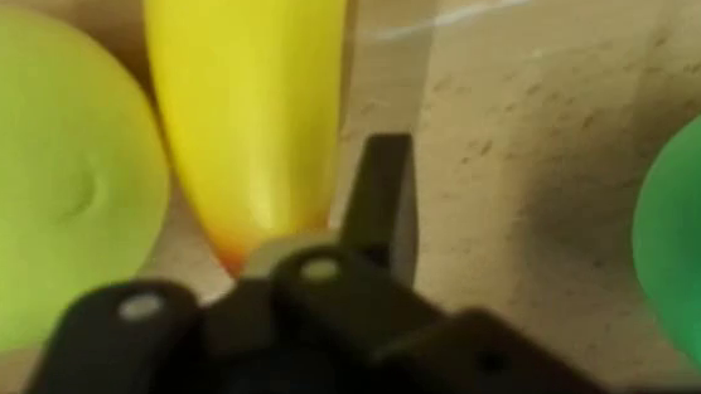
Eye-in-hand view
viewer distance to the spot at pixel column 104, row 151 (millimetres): 164
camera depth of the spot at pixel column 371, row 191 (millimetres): 136
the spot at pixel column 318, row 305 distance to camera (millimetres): 107
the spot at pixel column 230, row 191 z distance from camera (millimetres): 165
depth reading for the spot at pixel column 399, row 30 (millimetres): 192
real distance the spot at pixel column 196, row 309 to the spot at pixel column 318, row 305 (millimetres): 14
